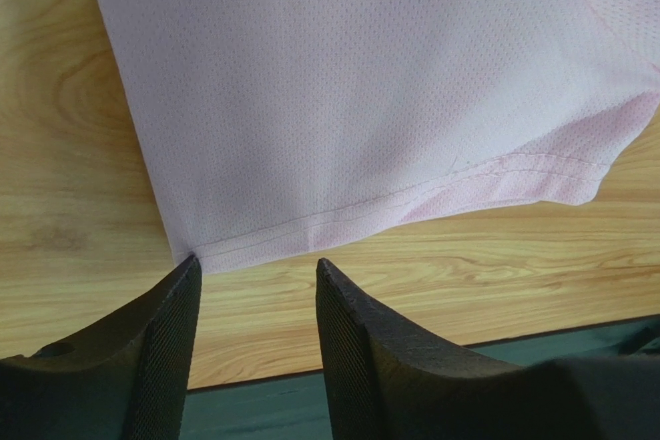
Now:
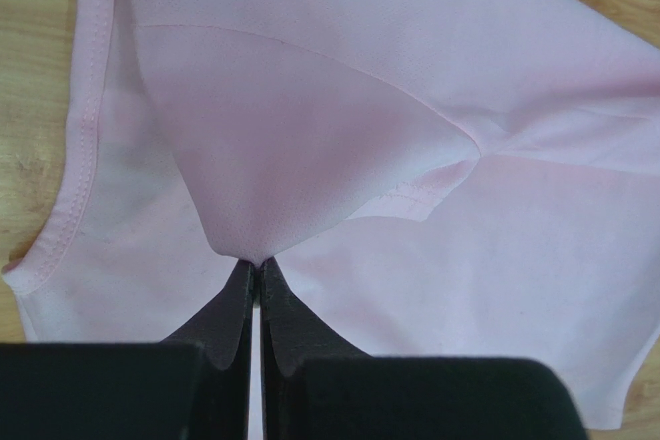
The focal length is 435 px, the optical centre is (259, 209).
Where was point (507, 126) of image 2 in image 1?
out of view
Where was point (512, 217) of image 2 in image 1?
out of view
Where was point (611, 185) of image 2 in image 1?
out of view
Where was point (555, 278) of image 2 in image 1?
out of view
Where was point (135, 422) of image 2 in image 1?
on the gripper
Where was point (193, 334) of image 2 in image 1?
on the gripper
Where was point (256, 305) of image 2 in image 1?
on the gripper
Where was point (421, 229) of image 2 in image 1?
out of view
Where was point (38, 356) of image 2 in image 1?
on the gripper
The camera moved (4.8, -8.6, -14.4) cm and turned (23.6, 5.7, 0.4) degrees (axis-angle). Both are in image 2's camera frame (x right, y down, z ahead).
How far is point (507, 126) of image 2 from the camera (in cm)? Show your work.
Same point in image 1: out of view, so can't triangulate
Depth by eye ≈ 26.8 cm
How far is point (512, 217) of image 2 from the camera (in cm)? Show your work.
Same point in image 1: out of view, so can't triangulate
Depth by eye ≈ 30.7 cm
